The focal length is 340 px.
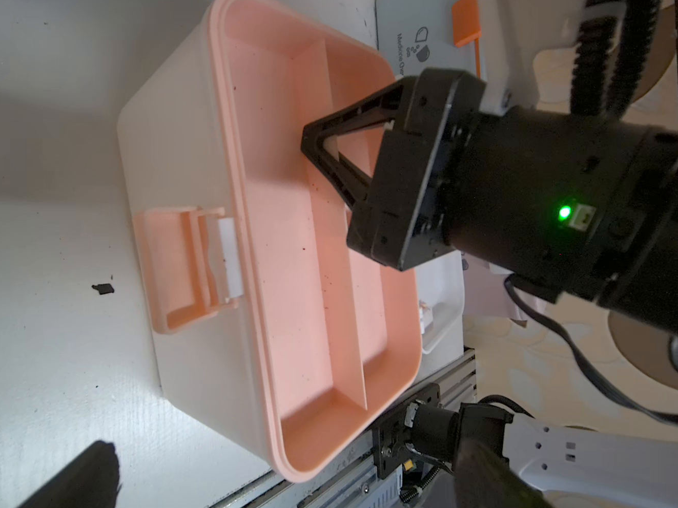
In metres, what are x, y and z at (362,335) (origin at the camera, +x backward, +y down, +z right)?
(-0.254, 0.056, 0.015)

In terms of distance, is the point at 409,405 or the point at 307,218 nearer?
the point at 307,218

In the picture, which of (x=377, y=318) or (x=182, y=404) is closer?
(x=182, y=404)

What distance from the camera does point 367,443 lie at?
17.14 inches

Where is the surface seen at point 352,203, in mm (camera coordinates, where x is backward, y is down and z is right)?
(-193, -26, 6)

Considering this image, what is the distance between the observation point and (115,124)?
0.215 meters

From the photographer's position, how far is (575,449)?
39.7 cm

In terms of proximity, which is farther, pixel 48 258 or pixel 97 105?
pixel 97 105

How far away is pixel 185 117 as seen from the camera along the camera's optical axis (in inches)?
5.87

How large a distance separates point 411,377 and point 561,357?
22.60 inches

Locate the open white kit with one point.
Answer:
(180, 171)

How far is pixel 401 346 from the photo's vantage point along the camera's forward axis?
0.269 meters

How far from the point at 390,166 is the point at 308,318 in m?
0.113

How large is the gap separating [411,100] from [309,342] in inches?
5.72

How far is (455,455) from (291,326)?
14.01 inches

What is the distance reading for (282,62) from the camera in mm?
207

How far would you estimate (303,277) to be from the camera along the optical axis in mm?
221

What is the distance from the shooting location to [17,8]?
0.175m
